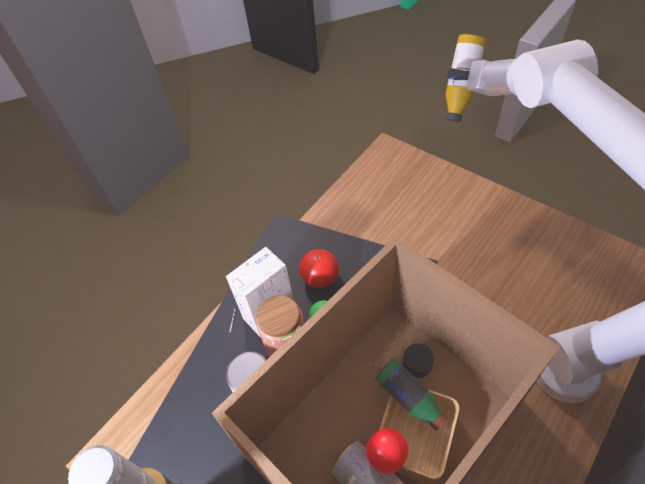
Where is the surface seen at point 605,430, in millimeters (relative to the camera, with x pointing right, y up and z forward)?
(478, -317, 891)

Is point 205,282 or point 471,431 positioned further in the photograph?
point 205,282

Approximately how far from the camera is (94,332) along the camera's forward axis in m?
2.06

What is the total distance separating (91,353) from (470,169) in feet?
5.84

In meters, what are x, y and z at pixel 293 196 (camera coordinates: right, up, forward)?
(-0.130, 0.207, 2.404)

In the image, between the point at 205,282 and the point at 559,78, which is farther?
the point at 205,282

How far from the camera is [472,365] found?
37.78 inches

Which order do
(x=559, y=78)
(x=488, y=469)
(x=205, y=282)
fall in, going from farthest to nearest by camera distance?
(x=205, y=282) > (x=488, y=469) > (x=559, y=78)

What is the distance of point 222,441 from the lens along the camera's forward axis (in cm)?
92.5

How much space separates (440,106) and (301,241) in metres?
1.79

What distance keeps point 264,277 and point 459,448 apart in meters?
0.44

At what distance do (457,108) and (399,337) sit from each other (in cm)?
45.5

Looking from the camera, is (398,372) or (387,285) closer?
(398,372)

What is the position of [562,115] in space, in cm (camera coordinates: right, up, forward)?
(117.4, 61.8, 258.7)

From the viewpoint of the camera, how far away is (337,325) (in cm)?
87.6

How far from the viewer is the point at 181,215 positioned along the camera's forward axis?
2.38m

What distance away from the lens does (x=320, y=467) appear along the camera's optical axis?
88.5 cm

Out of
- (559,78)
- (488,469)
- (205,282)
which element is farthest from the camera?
(205,282)

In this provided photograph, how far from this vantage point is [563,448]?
2.883 feet

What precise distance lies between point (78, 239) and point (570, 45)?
2.15 metres

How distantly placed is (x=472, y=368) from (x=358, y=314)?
0.24 m

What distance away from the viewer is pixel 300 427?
92.7cm

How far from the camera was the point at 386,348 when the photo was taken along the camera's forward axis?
1002mm
